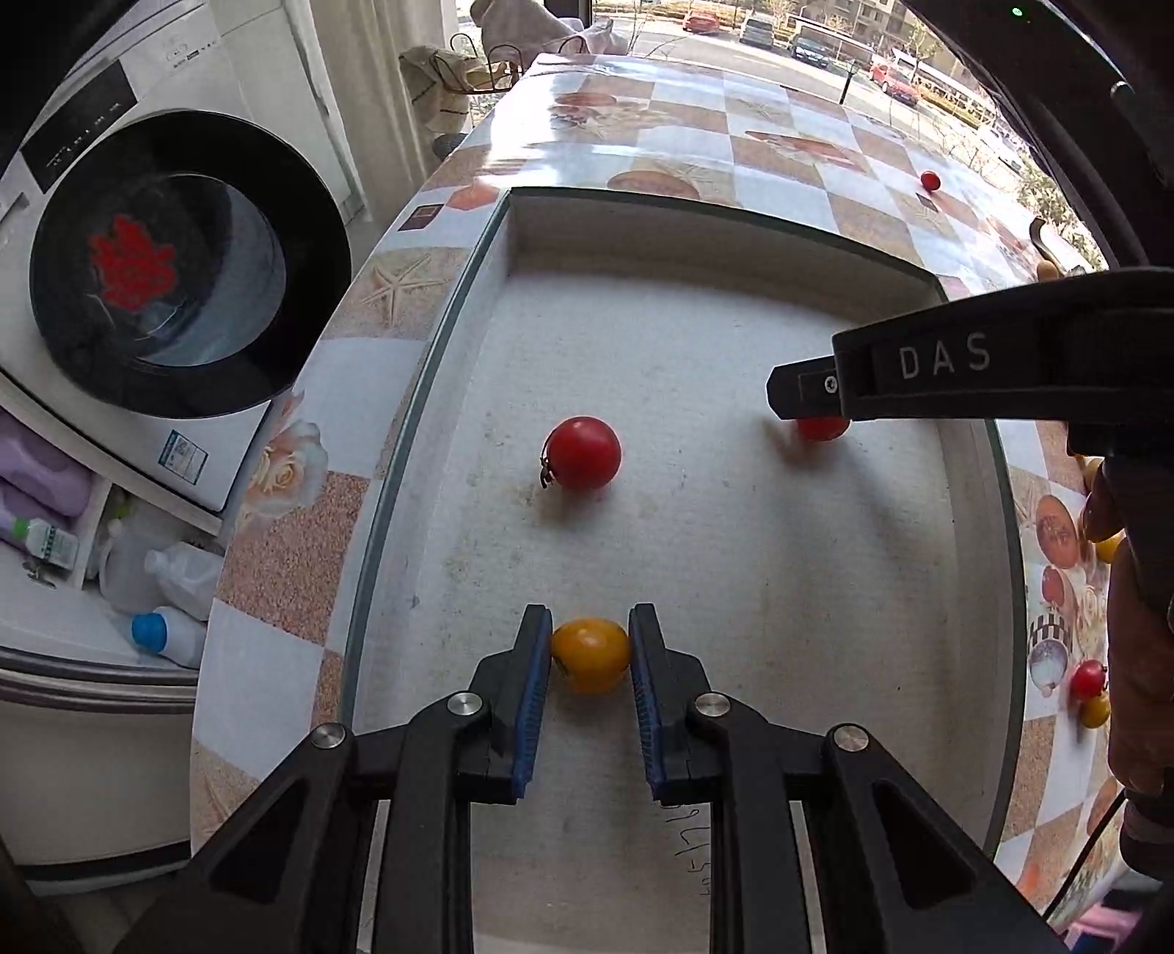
Prompt: 0.01m of clearance, enough for the loose red tomato @ (582, 453)?
Response: no

Prompt: Distance between the loose red tomato @ (582, 453) and the yellow tomato @ (591, 654) please
I need it in m.
Response: 0.057m

Prompt: Can you tell me whether the white tray or the yellow tomato @ (591, 654) is closer to the camera?
Response: the yellow tomato

Prompt: How far is the loose red tomato @ (582, 453) from where the picture was taken in m?
Response: 0.131m

